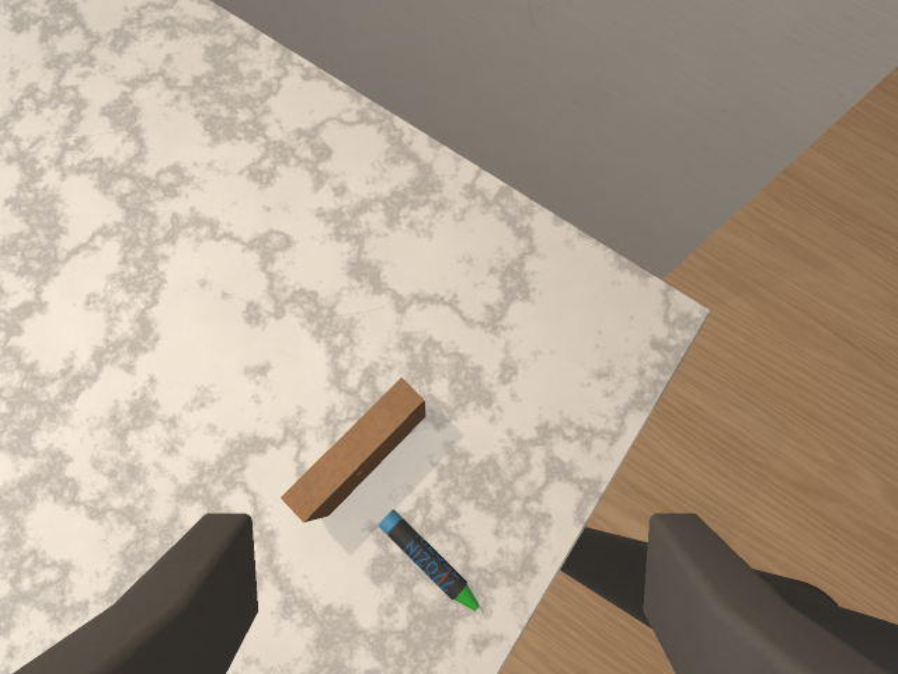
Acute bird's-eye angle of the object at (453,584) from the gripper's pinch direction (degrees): 43
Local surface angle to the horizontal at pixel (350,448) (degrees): 0
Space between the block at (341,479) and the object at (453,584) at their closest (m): 0.033
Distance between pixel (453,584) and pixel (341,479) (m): 0.127
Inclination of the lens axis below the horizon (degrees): 75
